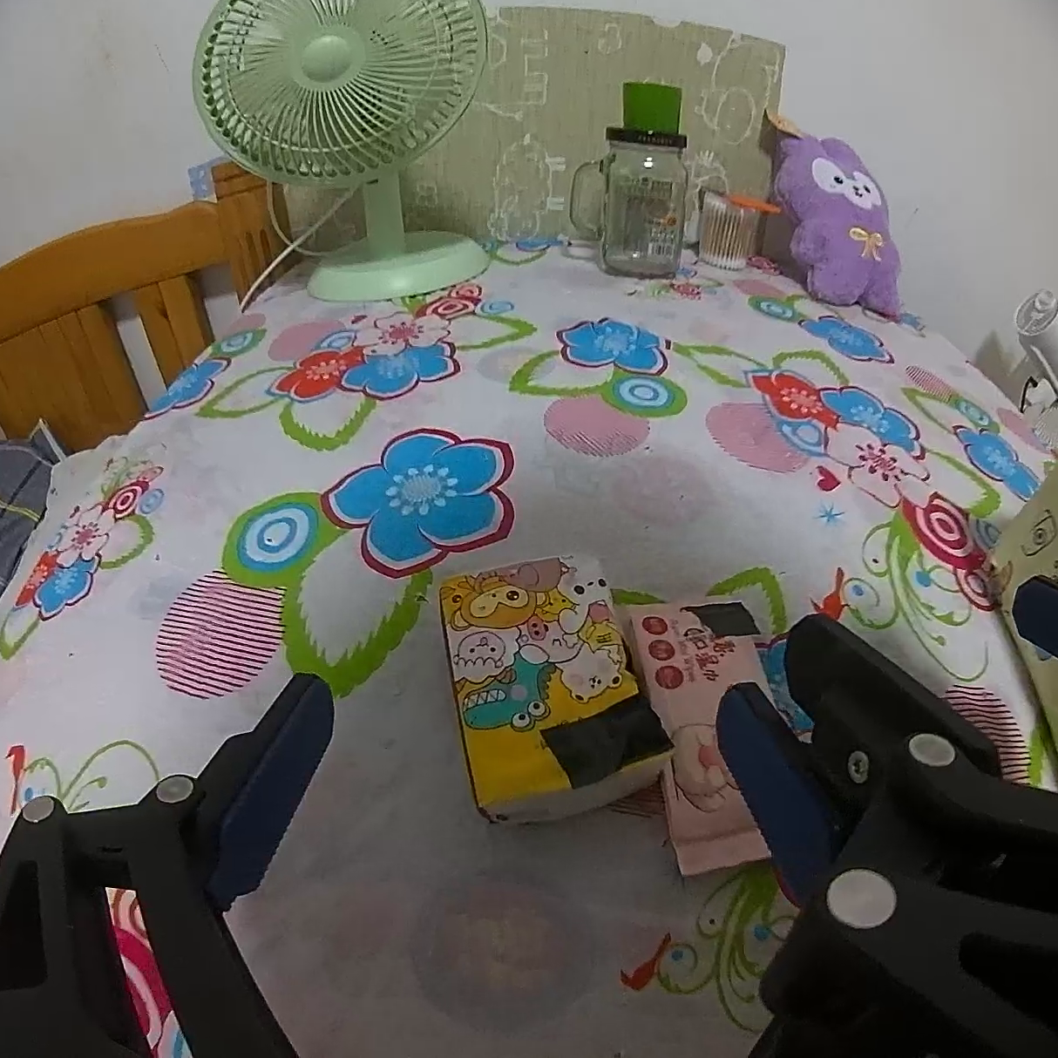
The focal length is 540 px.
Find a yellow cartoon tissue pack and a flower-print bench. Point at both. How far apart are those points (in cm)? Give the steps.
Yellow cartoon tissue pack: at (547, 688), depth ≈ 13.7 cm
Flower-print bench: at (430, 928), depth ≈ 11.1 cm
Offset in the image plane ≈ 6.9 cm
Depth offset = 13.7 - 11.1 = 2.6 cm
Distance = √(offset in the image plane² + depth offset²) = √(6.9² + 2.6²) = 7.4 cm
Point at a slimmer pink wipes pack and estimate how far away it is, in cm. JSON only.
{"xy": [695, 728], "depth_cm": 14.1}
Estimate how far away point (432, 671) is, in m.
0.168
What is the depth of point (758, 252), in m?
0.525
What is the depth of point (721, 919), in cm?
10.9
